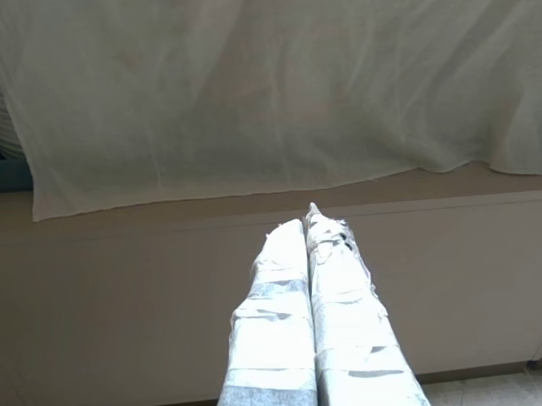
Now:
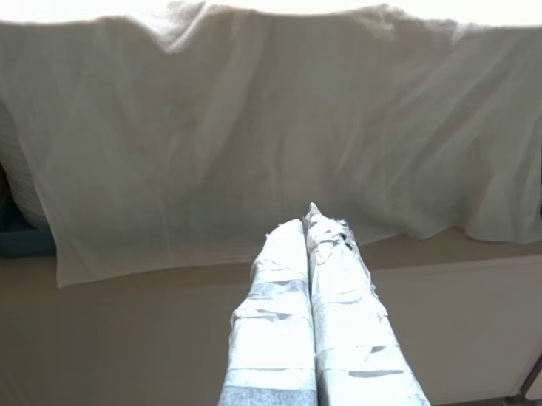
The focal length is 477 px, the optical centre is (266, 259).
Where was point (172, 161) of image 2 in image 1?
[161, 76]
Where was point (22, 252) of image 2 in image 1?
out of view
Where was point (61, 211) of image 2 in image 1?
[36, 135]
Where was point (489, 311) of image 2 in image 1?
[516, 257]
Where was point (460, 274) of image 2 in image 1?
[485, 210]
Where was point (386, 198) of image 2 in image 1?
[401, 124]
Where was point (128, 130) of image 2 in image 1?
[110, 35]
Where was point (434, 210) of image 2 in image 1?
[455, 139]
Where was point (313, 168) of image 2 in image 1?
[320, 86]
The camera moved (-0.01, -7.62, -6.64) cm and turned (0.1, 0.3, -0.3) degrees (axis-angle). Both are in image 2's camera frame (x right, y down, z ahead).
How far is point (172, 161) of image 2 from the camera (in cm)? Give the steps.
In image 1: (161, 76)
Lens distortion: small
With the camera's turn undone = (161, 76) rotated by (-0.1, -0.3, 0.3) degrees = (159, 76)
Shift in y = 76 - 161 = -85 px
Pixels from centre = 76 - 259 = -183 px
Depth = (focal length * move down - pixels from centre * move ahead) / shift = (477 * (-7.62) - (-183) * (-6.64)) / (-85) = (-3634.74 - 1215.12) / (-85) = -4849.86 / (-85) = 57.1 cm
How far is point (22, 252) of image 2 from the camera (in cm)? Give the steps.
In image 1: out of view, so can't triangulate
Estimated depth ≈ 62.0 cm
